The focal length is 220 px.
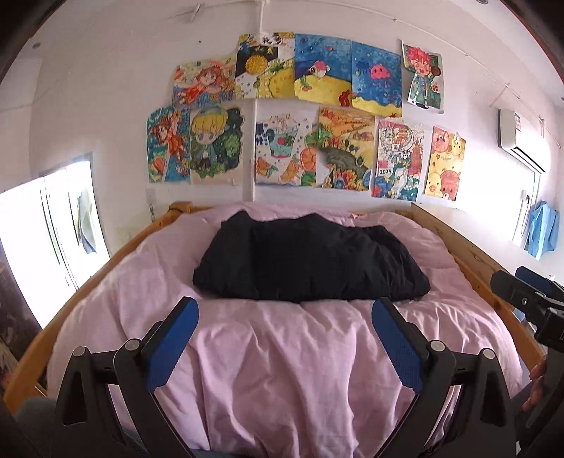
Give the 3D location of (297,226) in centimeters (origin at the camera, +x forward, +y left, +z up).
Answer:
(55.3, -3.9, 2.9)

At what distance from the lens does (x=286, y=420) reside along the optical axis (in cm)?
23.3

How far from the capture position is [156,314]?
1.068 ft

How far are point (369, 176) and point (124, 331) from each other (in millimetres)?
1026

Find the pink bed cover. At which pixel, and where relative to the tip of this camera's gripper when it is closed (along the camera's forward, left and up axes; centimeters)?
(282,352), offset (18.1, -0.1, -14.9)

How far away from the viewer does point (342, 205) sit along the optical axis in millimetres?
988

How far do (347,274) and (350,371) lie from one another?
0.217m

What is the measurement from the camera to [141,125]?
74.8 cm

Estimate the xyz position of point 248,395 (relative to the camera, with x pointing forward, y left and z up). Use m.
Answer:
(0.255, 0.049, -0.233)

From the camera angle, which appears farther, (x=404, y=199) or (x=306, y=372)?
(x=404, y=199)

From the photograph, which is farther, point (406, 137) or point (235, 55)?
point (406, 137)

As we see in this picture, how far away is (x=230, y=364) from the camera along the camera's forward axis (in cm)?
28.1

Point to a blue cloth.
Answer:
(543, 233)

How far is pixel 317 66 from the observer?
663mm

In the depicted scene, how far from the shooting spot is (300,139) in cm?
83.8

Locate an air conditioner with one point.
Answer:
(522, 141)

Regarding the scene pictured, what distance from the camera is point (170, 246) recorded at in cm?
54.1

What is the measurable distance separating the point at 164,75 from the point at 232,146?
0.493m

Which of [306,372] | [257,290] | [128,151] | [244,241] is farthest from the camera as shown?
[128,151]

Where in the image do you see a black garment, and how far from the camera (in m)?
(310, 261), 0.481 m

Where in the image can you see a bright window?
(46, 247)

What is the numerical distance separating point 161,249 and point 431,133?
1.224 metres
